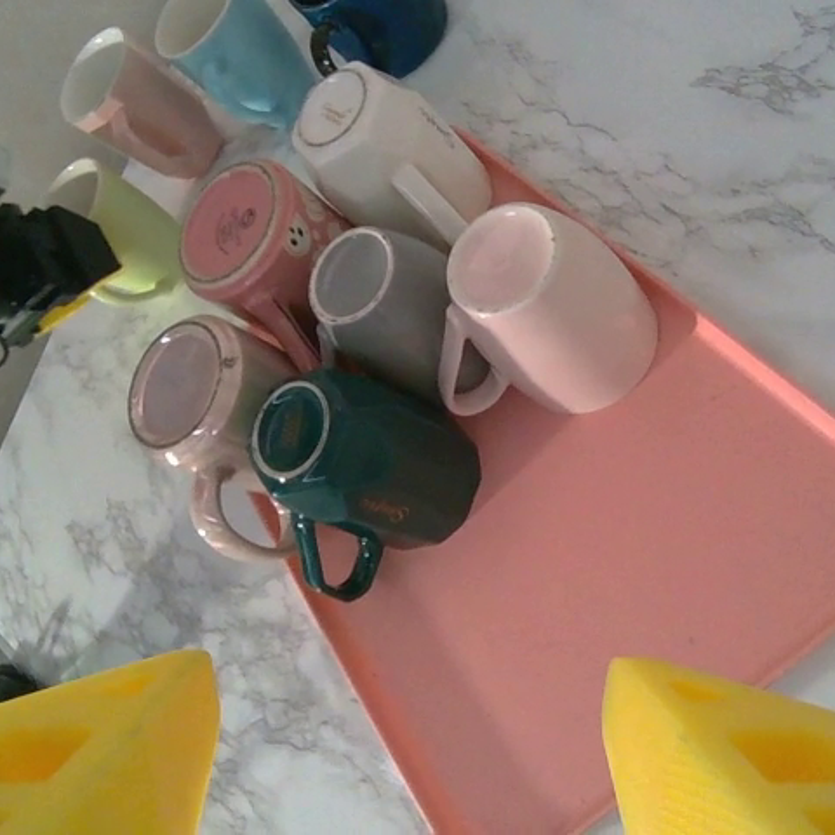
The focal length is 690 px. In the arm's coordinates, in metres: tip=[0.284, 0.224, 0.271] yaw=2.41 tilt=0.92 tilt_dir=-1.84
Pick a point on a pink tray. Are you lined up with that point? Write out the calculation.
Pink tray: pixel (707, 522)
Spot straight below the gripper: (713, 683)
Gap right in the picture ≈ 0.007 m
Gap up in the picture ≈ 0.070 m
Picture right, in the arm's axes = (cos(yaw), sin(yaw)) = (cos(2.41), sin(2.41)) = (-0.744, 0.668)
Picture up, in the arm's axes = (-sin(yaw), cos(yaw)) = (-0.668, -0.744)
Move = gap right × picture right + gap up × picture up = 0.007 × (-0.744, 0.668) + 0.070 × (-0.668, -0.744) = (-0.052, -0.047) m
Target = tip + move = (0.284, 0.224) + (-0.052, -0.047) = (0.232, 0.177) m
Length of the move = √((-0.052)² + (-0.047)²) = 0.070 m
Lined up (within 0.02 m)? 0.070 ≥ 0.02, so no
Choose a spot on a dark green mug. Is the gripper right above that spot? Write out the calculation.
Dark green mug: pixel (362, 460)
Spot straight below the gripper: (713, 683)
Gap right in the picture ≈ -0.121 m
Gap up in the picture ≈ 0.096 m
Picture right, in the arm's axes = (cos(yaw), sin(yaw)) = (cos(2.41), sin(2.41)) = (-0.744, 0.668)
Picture up, in the arm's axes = (-sin(yaw), cos(yaw)) = (-0.668, -0.744)
Move = gap right × picture right + gap up × picture up = -0.121 × (-0.744, 0.668) + 0.096 × (-0.668, -0.744) = (0.026, -0.152) m
Target = tip + move = (0.284, 0.224) + (0.026, -0.152) = (0.310, 0.072) m
Length of the move = √(0.026² + (-0.152)²) = 0.154 m
Lined up (within 0.02 m)? 0.154 ≥ 0.02, so no
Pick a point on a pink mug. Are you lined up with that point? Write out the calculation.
Pink mug: pixel (258, 230)
Spot straight below the gripper: (713, 683)
Gap right in the picture ≈ -0.176 m
Gap up in the picture ≈ 0.228 m
Picture right, in the arm's axes = (cos(yaw), sin(yaw)) = (cos(2.41), sin(2.41)) = (-0.744, 0.668)
Picture up, in the arm's axes = (-sin(yaw), cos(yaw)) = (-0.668, -0.744)
Move = gap right × picture right + gap up × picture up = -0.176 × (-0.744, 0.668) + 0.228 × (-0.668, -0.744) = (-0.021, -0.287) m
Target = tip + move = (0.284, 0.224) + (-0.021, -0.287) = (0.263, -0.063) m
Length of the move = √((-0.021)² + (-0.287)²) = 0.288 m
Lined up (within 0.02 m)? 0.288 ≥ 0.02, so no
